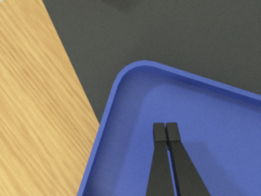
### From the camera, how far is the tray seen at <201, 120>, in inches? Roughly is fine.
~6 inches.

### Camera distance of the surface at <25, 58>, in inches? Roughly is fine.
~7 inches.

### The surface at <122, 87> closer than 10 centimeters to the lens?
No.

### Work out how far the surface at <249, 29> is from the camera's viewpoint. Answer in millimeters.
~172 millimeters.

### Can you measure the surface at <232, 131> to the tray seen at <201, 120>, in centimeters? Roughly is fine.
~3 centimeters.

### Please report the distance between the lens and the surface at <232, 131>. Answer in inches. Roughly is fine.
~6 inches.

